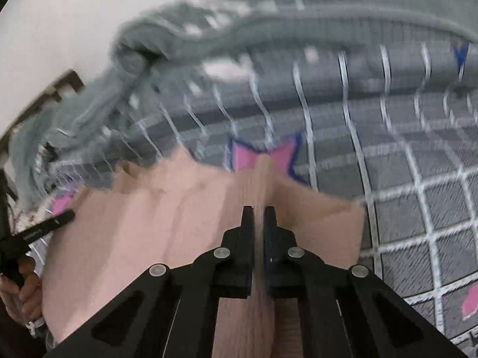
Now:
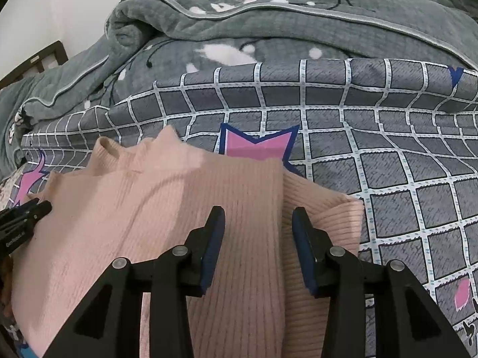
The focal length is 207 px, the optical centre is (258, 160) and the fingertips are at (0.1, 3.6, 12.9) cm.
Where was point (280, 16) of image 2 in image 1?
[270, 25]
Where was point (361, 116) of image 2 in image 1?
[366, 110]
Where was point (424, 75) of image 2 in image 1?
[425, 58]
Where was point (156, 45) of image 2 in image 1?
[159, 69]
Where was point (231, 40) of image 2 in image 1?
[227, 54]
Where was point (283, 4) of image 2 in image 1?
[273, 13]
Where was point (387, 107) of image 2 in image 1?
[393, 95]
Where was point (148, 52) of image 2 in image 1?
[152, 76]
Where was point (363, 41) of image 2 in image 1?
[358, 32]
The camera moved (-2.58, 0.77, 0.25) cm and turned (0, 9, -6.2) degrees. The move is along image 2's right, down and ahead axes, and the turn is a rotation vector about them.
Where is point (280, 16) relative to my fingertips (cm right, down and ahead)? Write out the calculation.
Same point in image 1: (270, 25)
Lens distortion: large, but it has little effect on this depth
Without the rotation = (270, 25) rotated by (0, -9, 6.2) degrees = (252, 26)
Parallax in x = 252 - 280 = -28 px
Pixels from centre = 252 - 258 = -6 px
Depth = (focal length * move right - pixels from centre * move ahead) / parallax = (207 * (-2.58) - (-6) * 0.25) / (-28) = (-534.06 - (-1.5)) / (-28) = -532.56 / (-28) = 19.0 cm
Right of the camera ≈ 2.4 cm
Down from the camera ≈ -16.1 cm
From the fingertips = (right, down, depth) - fingertips = (2.4, -16.1, 19.0) - (0.1, 3.6, 12.9) = (2.3, -19.7, 6.1) cm
Would the fingertips close on that exact spot? no
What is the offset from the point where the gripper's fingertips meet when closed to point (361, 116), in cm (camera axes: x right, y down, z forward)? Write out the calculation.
Same point in image 1: (366, 110)
Lens distortion: large, but it has little effect on this depth
Without the rotation = (366, 110) rotated by (0, -9, 6.2) degrees = (332, 123)
Parallax in x = 332 - 361 = -29 px
Pixels from centre = 332 - 258 = 74 px
Depth = (focal length * move right - pixels from centre * move ahead) / parallax = (207 * (-2.58) - 74 * 0.25) / (-29) = (-534.06 - 18.5) / (-29) = -552.56 / (-29) = 19.1 cm
Right of the camera ≈ 10.6 cm
Down from the camera ≈ -4.5 cm
From the fingertips = (right, down, depth) - fingertips = (10.6, -4.5, 19.1) - (0.1, 3.6, 12.9) = (10.5, -8.1, 6.2) cm
Would the fingertips close on that exact spot? no
